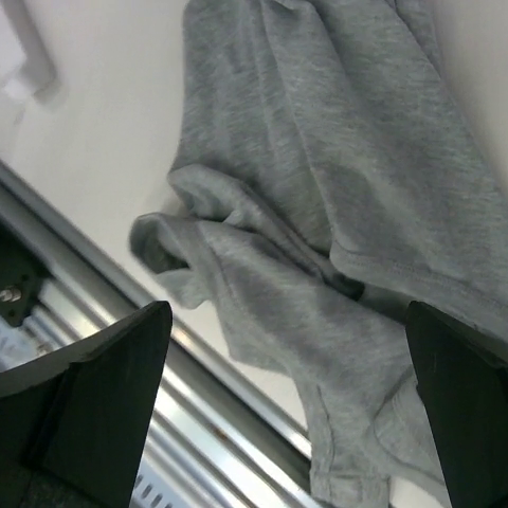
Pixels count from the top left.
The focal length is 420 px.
Am I to the right of the grey cloth located at <331, 175>, meaning I should slide left? True or false? Answer: False.
Compute the distance along the gripper's forward axis from the finger tips to the grey cloth located at <331, 175>. Answer in millimetres. Answer: Around 83 mm.
